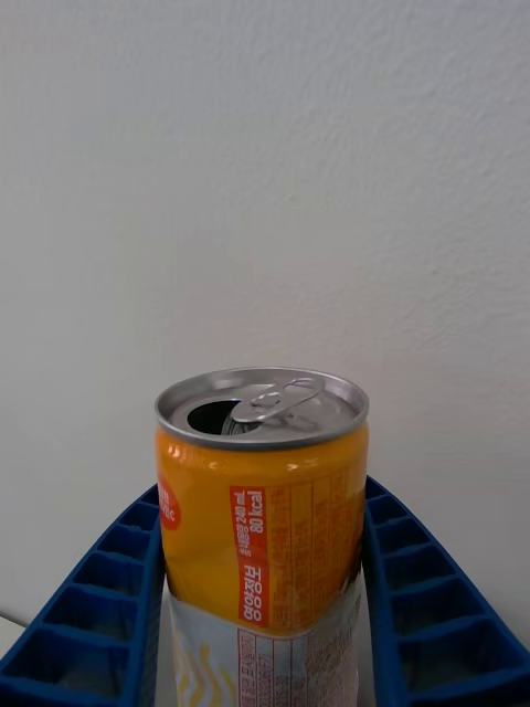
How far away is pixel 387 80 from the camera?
0.574 feet

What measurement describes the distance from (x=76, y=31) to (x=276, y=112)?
11.4 centimetres

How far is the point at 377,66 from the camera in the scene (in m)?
0.17

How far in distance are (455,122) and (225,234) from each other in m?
0.12

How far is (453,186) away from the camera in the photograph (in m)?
0.18

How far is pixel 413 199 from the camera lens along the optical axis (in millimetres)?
188

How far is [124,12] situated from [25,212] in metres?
0.13

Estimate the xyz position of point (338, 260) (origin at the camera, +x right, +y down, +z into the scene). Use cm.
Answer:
(3.7, -4.6, 21.1)

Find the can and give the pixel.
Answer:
(262, 508)

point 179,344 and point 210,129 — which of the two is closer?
point 210,129

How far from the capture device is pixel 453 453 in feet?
0.74

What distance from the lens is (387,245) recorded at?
200 millimetres

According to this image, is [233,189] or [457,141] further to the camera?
[233,189]

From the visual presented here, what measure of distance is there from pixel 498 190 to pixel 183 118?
148 mm

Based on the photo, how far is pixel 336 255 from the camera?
0.21 meters

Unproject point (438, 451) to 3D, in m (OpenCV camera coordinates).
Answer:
(0.093, 0.052, 0.230)

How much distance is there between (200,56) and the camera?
19.7cm
